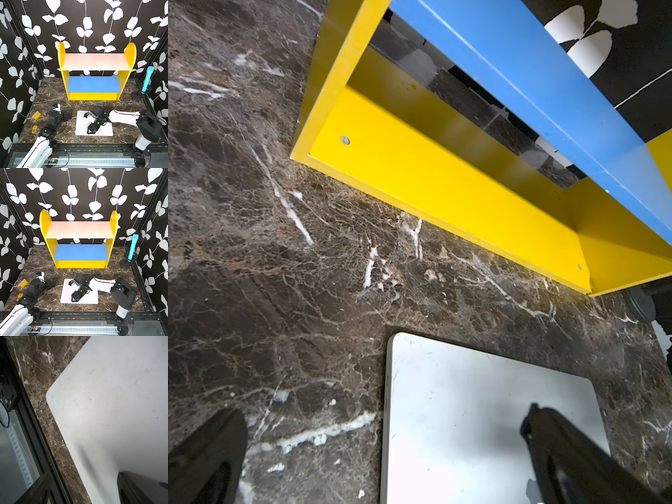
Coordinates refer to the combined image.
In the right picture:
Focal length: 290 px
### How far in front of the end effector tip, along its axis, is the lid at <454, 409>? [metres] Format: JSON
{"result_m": 0.094}

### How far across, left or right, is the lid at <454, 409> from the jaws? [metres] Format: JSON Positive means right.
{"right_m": 0.055}

